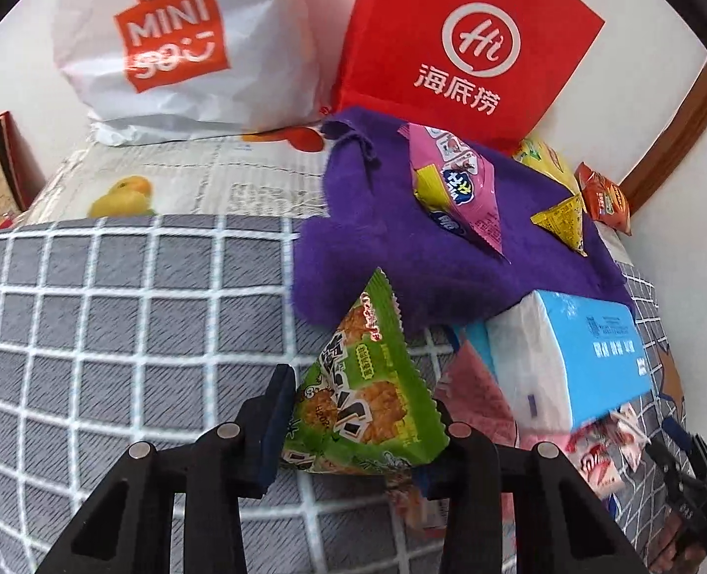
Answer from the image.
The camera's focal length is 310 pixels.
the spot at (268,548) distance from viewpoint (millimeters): 98
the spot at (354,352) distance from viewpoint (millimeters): 98
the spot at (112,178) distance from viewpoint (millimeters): 185
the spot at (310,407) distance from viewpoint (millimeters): 99
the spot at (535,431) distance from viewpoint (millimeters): 142
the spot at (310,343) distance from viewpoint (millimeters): 162
